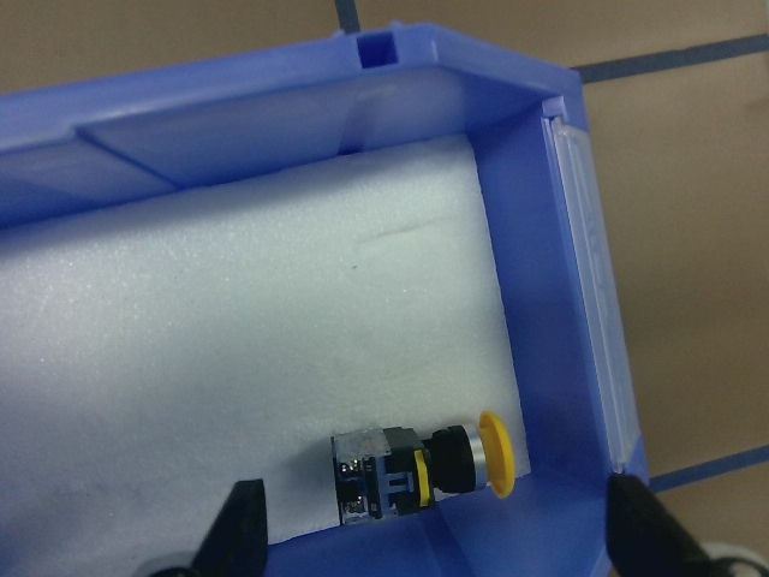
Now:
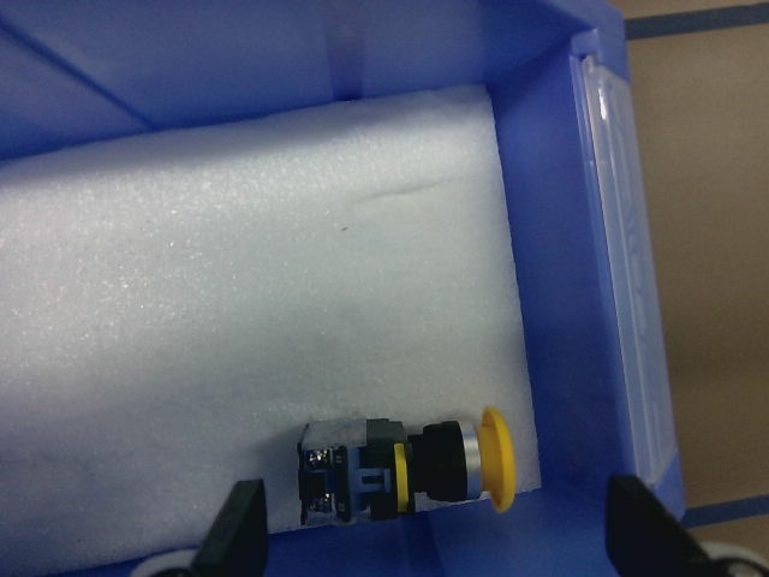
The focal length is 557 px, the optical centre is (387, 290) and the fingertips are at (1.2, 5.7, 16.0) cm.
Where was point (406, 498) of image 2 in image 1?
[427, 495]
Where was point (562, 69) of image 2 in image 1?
[535, 127]
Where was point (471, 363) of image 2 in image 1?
[468, 373]
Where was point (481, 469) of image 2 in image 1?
[486, 464]
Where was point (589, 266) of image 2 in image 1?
[564, 290]
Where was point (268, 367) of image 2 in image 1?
[295, 391]
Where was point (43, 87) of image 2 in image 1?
[100, 172]
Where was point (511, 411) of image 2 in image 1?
[502, 411]
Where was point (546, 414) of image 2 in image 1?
[532, 411]
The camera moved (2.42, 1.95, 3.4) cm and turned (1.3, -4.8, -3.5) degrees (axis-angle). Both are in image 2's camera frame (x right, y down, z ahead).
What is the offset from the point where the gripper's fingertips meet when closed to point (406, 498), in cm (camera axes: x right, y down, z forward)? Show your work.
Match in image 1: (427, 495)
Lens distortion: small
Without the rotation = (427, 495) rotated by (-1.3, 4.8, 3.5) degrees = (462, 515)
Parallax in x = 462 - 406 = 56 px
Pixels from centre = 462 - 387 = 75 px
Depth = (focal length · move right - pixels from centre · move ahead) / parallax = (557 · 2.42 - 75 · 3.4) / 56 = (1347.94 - 255) / 56 = 1092.94 / 56 = 19.5 cm
Right of the camera = (x - centre x) · depth / focal length = (406 - 387) · 19.5 / 557 = 0.7 cm
Down from the camera = (y - centre y) · depth / focal length = (498 - 290) · 19.5 / 557 = 7.3 cm
From the fingertips = (right, down, depth) - fingertips = (0.7, 7.3, 19.5) - (1.2, 5.7, 16.0) = (-0.5, 1.6, 3.5) cm
Between the fingers? no
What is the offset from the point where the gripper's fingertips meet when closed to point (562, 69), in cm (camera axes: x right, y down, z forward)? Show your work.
Match in image 1: (535, 127)
Lens distortion: small
Without the rotation = (535, 127) rotated by (-1.3, 4.8, 3.5) degrees = (595, 147)
Parallax in y = 147 - 69 = 78 px
Pixels from centre = 147 - 290 = -143 px
Depth = (focal length · move down - pixels from centre · move ahead) / parallax = (557 · 1.95 - (-143) · 3.4) / 78 = (1086.15 - (-486.2)) / 78 = 1572.35 / 78 = 20.2 cm
Right of the camera = (x - centre x) · depth / focal length = (562 - 387) · 20.2 / 557 = 6.3 cm
Down from the camera = (y - centre y) · depth / focal length = (69 - 290) · 20.2 / 557 = -8.0 cm
From the fingertips = (right, down, depth) - fingertips = (6.3, -8.0, 20.2) - (1.2, 5.7, 16.0) = (5.1, -13.7, 4.2) cm
Between the fingers? no
